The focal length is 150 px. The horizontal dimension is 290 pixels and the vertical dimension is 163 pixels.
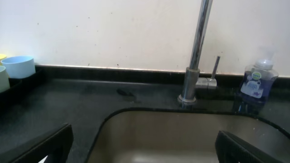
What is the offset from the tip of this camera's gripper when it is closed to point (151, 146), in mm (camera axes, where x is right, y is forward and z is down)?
(20, 349, 158)

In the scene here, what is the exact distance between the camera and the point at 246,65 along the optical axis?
1.666 feet

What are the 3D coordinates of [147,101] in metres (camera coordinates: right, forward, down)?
(0.009, 0.427, 0.052)

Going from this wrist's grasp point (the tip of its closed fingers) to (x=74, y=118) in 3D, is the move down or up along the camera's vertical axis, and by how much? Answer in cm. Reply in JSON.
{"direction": "down", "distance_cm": 4.9}

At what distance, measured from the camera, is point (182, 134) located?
0.425m

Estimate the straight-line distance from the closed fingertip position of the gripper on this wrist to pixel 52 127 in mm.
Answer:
309

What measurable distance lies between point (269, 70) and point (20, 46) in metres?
0.796

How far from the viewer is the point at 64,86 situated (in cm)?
48.1

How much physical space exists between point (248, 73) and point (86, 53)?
1.722 feet

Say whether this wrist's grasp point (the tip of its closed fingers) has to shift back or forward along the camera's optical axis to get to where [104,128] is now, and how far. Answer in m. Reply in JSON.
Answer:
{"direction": "forward", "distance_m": 0.233}

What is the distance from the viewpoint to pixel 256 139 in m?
0.394

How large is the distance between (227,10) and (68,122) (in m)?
0.528

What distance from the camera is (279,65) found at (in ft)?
1.662

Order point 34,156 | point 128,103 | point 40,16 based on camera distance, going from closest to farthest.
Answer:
point 34,156 < point 128,103 < point 40,16

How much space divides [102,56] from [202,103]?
1.147ft

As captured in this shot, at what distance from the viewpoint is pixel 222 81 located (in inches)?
20.20

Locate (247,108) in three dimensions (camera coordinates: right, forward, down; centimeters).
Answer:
(29.2, 41.8, 7.2)

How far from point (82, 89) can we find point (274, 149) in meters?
0.543

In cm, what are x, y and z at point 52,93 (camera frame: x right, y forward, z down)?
(-27.4, 44.0, 3.1)

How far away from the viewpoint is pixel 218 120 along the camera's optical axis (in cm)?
40.4

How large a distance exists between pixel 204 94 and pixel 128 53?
28.2cm

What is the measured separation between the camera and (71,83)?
50.1 cm

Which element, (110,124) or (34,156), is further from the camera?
(110,124)

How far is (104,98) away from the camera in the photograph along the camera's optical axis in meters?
0.427

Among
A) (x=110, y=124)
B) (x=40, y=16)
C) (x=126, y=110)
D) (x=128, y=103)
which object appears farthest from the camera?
(x=40, y=16)

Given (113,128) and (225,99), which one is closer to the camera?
(113,128)

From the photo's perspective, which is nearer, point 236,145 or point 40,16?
point 236,145
